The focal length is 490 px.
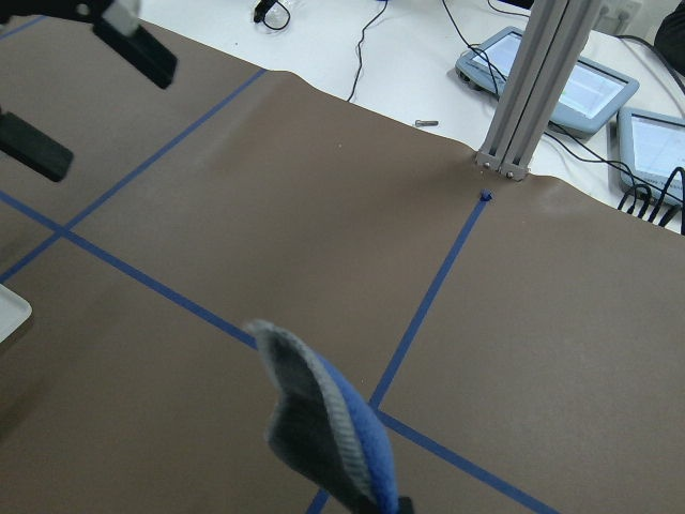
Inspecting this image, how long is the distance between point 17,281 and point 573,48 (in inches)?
25.00

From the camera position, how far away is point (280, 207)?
61.2 centimetres

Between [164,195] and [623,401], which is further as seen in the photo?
[164,195]

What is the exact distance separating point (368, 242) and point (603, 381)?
0.284m

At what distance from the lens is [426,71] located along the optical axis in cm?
100.7

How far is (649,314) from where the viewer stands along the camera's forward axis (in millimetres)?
545

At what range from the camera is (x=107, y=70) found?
0.764 m

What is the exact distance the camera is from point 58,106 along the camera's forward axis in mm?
704

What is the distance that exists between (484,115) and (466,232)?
0.419m

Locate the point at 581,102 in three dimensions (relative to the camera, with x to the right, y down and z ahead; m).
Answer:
(0.442, -0.285, 0.919)

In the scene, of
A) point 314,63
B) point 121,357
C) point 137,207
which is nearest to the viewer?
point 121,357

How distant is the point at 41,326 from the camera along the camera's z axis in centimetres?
49.4

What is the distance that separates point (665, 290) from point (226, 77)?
66.8cm

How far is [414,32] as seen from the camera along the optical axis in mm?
1100

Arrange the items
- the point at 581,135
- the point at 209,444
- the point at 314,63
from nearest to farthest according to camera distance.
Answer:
1. the point at 209,444
2. the point at 581,135
3. the point at 314,63

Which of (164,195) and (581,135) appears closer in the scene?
(164,195)

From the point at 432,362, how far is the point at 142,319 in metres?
0.297

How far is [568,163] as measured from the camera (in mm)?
852

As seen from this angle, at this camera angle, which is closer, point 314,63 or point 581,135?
point 581,135

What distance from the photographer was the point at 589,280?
0.568 m

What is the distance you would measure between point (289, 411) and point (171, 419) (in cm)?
27.8

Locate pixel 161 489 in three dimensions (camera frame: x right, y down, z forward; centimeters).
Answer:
(-15.1, 19.4, 40.9)

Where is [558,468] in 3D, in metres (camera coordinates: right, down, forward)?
(0.190, 0.189, 0.438)
